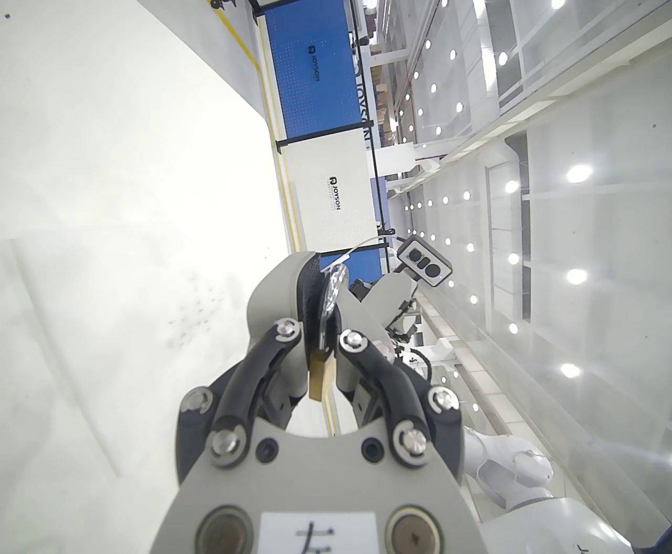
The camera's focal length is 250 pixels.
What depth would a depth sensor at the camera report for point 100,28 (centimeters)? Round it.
20 cm.

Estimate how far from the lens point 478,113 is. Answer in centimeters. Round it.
681 cm.

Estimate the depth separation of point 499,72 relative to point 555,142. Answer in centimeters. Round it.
85 cm.

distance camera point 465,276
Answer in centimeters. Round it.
839 cm.

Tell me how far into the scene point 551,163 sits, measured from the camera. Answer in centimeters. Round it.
557 cm.

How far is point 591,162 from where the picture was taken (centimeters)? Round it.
465 cm.

